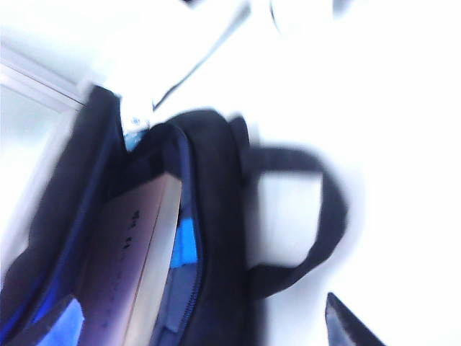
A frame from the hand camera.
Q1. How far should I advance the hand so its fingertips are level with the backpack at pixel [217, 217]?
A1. 13.6 cm

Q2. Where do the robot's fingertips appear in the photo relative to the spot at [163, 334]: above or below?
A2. above

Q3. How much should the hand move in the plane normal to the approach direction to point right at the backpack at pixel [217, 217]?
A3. 0.8 cm to the left; 8.2 cm down

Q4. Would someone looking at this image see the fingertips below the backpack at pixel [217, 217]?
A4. yes

